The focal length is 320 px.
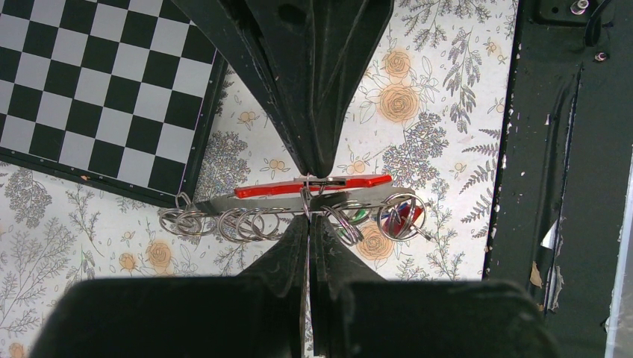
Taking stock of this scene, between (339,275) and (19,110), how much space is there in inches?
17.54

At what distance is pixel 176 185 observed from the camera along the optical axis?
33.6 cm

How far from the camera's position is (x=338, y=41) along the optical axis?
0.110 m

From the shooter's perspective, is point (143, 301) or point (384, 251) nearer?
point (143, 301)

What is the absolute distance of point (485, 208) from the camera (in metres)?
0.328

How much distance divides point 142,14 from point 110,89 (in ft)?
0.284

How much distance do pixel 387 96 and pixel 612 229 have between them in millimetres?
259

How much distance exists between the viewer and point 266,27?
87mm

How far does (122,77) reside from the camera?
341mm

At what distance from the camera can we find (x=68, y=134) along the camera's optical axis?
346 mm

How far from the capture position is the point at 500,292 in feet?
0.106

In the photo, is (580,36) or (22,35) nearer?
(580,36)

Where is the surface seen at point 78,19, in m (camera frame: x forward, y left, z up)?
(0.346, 0.261, 0.177)

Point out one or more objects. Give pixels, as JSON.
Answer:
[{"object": "red-handled strip", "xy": [284, 189]}, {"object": "keys", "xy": [404, 215]}, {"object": "wire ring", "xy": [307, 197]}]

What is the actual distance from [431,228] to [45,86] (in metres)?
0.446

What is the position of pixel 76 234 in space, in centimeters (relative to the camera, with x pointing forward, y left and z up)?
(36.6, 27.9, -6.0)

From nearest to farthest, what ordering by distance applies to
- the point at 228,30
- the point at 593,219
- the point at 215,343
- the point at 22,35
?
the point at 215,343 < the point at 228,30 < the point at 593,219 < the point at 22,35

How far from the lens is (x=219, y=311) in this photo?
31 mm
